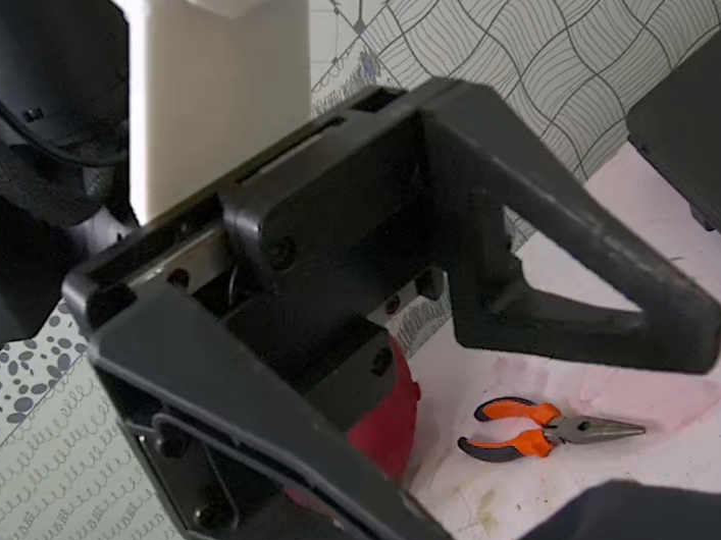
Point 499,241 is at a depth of 18.1 cm.
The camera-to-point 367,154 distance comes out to 16.3 cm.
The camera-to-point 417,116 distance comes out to 17.2 cm.
